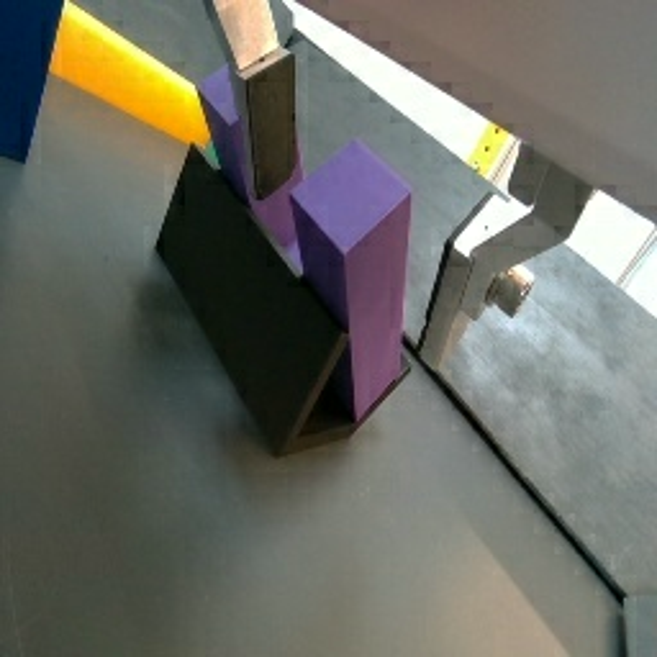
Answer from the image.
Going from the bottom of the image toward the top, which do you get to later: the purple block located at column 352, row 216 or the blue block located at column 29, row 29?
the blue block
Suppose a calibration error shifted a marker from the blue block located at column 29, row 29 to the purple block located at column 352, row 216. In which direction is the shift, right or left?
right
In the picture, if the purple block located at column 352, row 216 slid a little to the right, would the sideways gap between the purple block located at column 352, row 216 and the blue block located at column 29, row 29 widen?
yes
